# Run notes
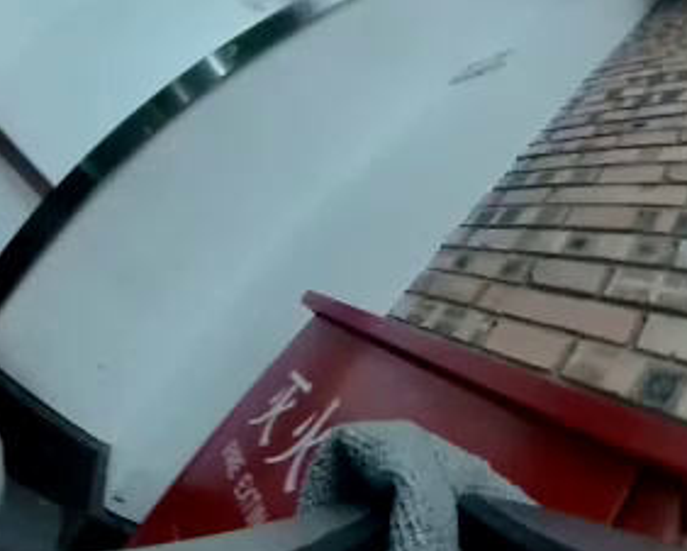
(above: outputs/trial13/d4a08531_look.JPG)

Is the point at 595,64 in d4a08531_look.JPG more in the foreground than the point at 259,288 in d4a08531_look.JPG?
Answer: No.
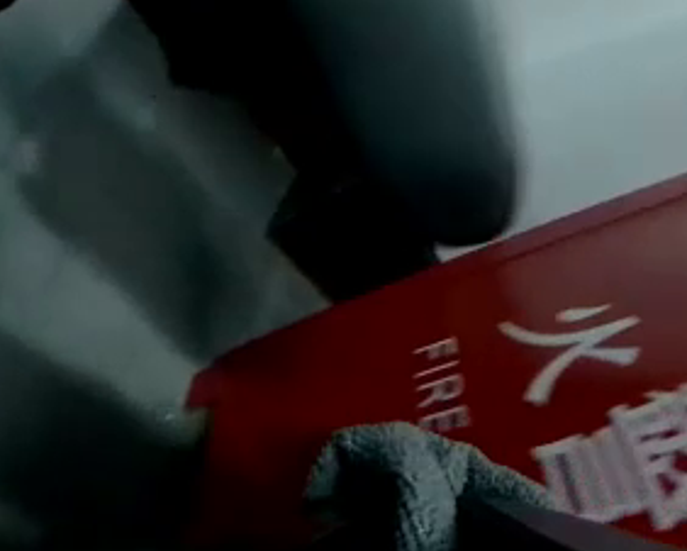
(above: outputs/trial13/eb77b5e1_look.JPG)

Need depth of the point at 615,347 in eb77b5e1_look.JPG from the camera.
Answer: Roughly 4.0in from the viewpoint.
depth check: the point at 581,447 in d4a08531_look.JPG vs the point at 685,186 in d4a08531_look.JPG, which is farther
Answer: The point at 685,186 in d4a08531_look.JPG lies farther out.
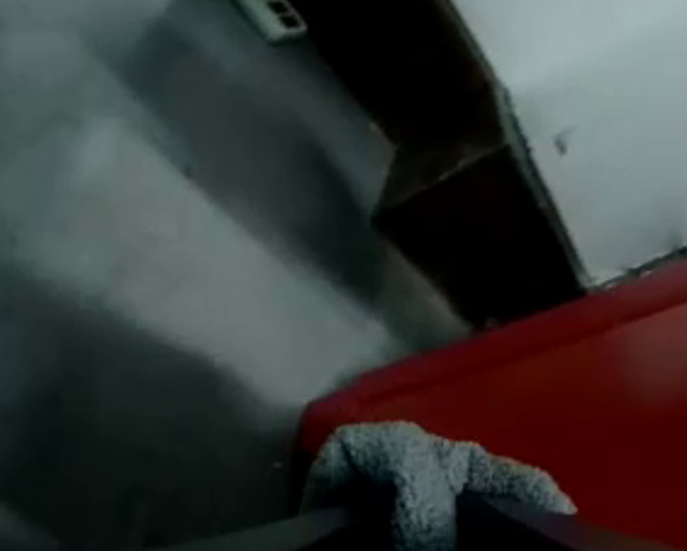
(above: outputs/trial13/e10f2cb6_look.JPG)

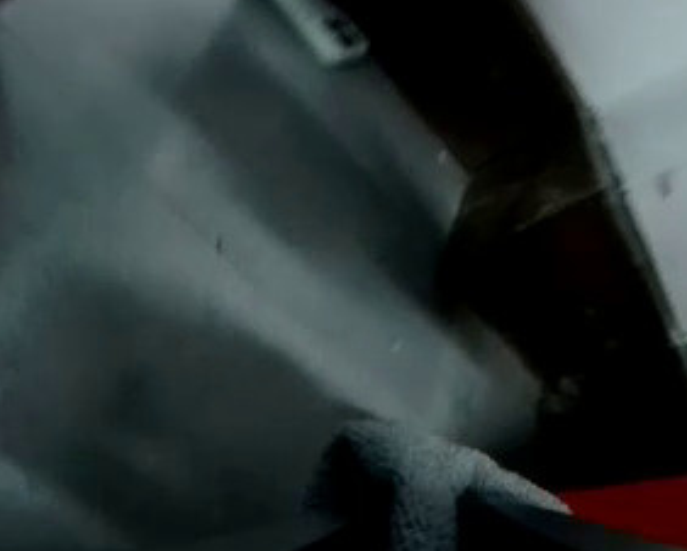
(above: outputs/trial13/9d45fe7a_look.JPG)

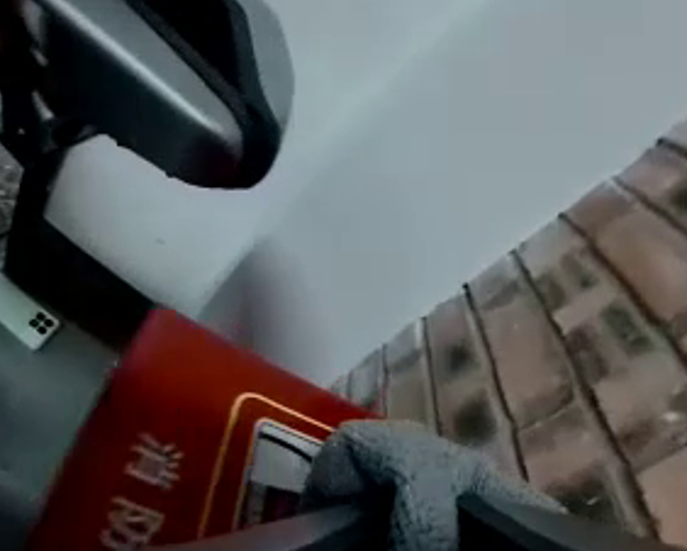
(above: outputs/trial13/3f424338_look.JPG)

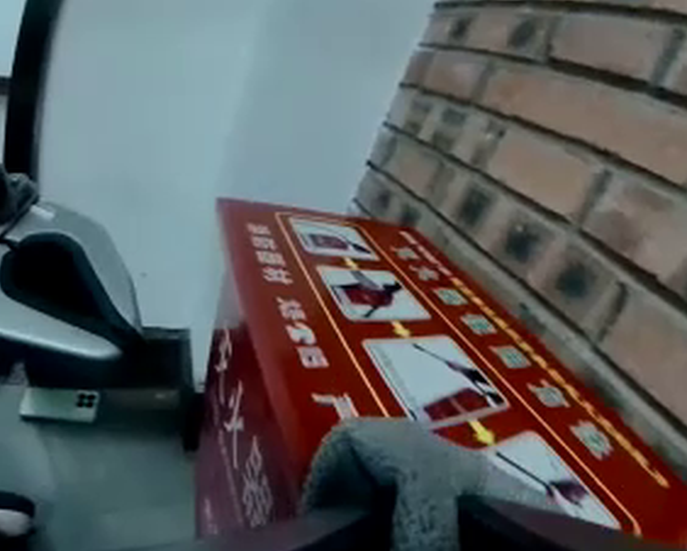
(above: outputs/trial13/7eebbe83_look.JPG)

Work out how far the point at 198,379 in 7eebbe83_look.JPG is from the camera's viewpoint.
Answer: Maybe 28.9in.
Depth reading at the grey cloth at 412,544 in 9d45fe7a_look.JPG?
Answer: It's roughly 3.0in from the lens.
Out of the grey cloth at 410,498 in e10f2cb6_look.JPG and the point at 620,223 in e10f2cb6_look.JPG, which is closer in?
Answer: Going with the grey cloth at 410,498 in e10f2cb6_look.JPG.
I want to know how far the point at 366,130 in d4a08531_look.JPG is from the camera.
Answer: The depth is 30.5in.
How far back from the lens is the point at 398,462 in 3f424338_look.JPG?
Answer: That's 3.7in.
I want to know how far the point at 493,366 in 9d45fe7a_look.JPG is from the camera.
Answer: Maybe 11.6in.
